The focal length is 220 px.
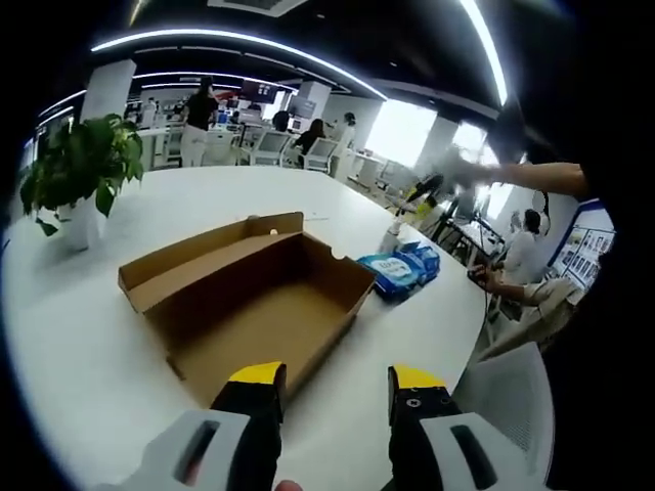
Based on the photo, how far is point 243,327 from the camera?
27.9 centimetres

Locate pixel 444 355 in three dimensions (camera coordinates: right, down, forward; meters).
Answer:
(0.212, 0.176, 0.361)

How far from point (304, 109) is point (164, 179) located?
10.563 feet

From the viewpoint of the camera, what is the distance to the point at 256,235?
0.429 m

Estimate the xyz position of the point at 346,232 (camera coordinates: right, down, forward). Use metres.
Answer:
(0.029, -0.102, 0.648)

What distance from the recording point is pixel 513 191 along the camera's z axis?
289.1 centimetres

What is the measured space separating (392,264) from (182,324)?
1.423 feet

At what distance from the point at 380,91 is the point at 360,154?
188.9cm

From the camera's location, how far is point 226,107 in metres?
3.924

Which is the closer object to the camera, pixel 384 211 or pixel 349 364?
pixel 349 364

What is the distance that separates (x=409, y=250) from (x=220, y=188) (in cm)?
65.3

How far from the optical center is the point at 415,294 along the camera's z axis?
0.504m

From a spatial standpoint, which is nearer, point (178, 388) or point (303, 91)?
point (178, 388)

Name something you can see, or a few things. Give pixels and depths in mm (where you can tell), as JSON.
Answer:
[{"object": "box", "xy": [251, 302], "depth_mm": 321}, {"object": "white bench", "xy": [72, 338]}, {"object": "wipes pack", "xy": [394, 273], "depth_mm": 454}]

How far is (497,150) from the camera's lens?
685 millimetres

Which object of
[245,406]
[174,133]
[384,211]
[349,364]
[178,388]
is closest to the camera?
[245,406]

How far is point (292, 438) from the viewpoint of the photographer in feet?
0.601

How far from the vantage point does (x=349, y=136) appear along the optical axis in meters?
3.111
